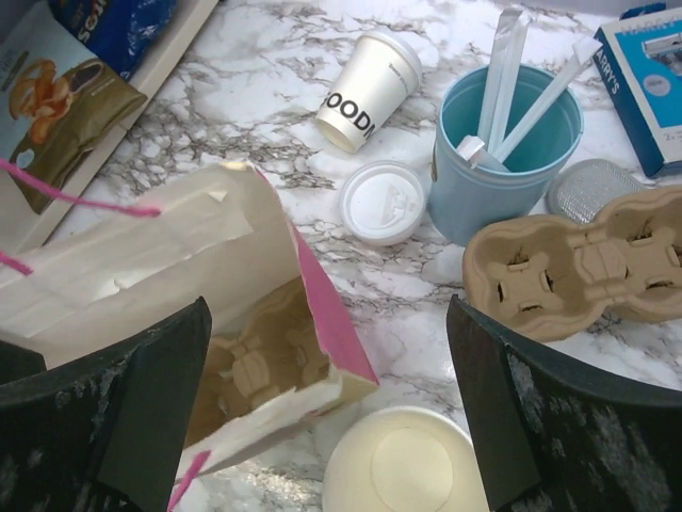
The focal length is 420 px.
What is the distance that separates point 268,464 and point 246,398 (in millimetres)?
89

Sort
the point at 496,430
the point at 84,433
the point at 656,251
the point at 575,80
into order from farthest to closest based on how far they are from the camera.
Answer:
1. the point at 575,80
2. the point at 656,251
3. the point at 496,430
4. the point at 84,433

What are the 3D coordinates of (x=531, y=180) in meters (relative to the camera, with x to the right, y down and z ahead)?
(0.141, -0.058, 0.312)

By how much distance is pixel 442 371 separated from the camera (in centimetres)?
41.4

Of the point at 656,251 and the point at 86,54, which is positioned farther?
the point at 86,54

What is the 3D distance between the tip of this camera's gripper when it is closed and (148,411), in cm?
6.5

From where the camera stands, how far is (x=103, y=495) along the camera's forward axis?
3.34 inches

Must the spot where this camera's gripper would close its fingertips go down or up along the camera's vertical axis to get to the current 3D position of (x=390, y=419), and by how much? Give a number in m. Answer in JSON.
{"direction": "down", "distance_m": 0.069}

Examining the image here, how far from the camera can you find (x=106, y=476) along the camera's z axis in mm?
86

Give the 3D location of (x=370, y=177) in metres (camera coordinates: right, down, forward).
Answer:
(0.030, -0.090, 0.471)

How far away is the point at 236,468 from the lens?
0.410m

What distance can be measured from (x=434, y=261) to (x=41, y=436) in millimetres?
412

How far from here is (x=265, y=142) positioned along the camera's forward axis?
0.530 metres

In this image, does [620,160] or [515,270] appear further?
[620,160]

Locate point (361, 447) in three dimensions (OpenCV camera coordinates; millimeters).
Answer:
(10, 104, 229)

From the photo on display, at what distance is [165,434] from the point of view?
113 mm

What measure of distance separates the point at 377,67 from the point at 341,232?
0.596ft

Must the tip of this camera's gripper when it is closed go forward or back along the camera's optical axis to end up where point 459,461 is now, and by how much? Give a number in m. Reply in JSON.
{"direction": "forward", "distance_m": 0.074}

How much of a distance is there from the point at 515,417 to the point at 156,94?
63.2 cm

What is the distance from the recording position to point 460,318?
0.135m

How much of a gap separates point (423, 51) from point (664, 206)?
13.48 inches

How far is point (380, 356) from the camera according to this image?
0.425 meters

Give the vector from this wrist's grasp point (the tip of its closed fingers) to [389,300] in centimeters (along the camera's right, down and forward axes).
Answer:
(5.4, 2.5, 29.5)

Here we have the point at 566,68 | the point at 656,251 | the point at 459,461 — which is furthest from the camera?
the point at 656,251

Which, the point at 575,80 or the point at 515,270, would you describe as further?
the point at 575,80

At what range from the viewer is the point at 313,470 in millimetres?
402

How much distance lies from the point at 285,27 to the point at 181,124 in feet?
0.663
